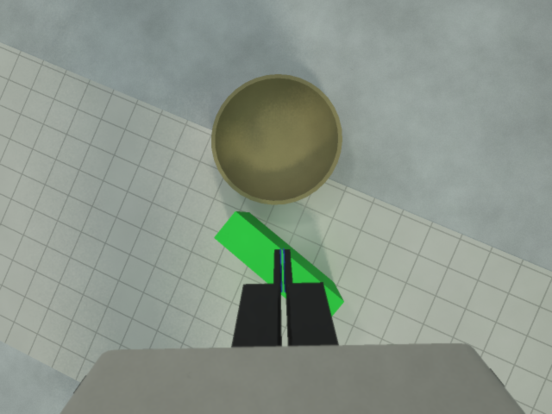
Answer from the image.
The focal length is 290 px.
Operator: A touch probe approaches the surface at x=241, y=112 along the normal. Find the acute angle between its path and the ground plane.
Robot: 40°
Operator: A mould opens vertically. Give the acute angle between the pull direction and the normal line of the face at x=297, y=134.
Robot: 0°
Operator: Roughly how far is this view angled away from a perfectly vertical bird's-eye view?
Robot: 5°
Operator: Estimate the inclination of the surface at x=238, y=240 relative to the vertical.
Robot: 90°
